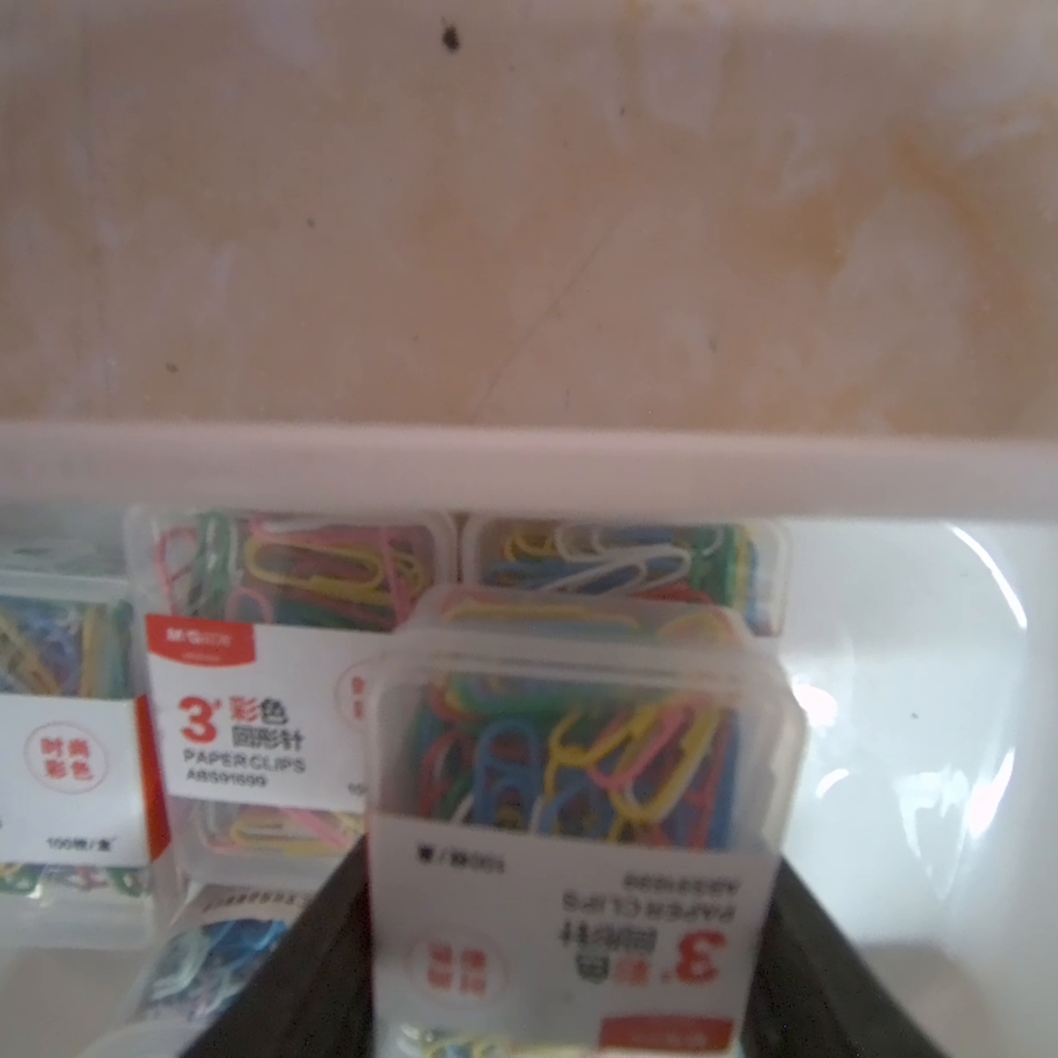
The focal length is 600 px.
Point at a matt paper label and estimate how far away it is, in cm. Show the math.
Position in the image: (539, 938)
Edges: (373, 919), (754, 960)
Size in the image = sqrt((754 - 373)**2 + (960 - 919)**2) = 383 px
Physical size ~ 4.8 cm
Distance = focal length * physical size / size in the image = 600 * 4.8 / 383 = 7.5 cm
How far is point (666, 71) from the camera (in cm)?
9.5
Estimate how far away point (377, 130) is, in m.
0.10
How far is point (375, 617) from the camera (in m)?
0.09
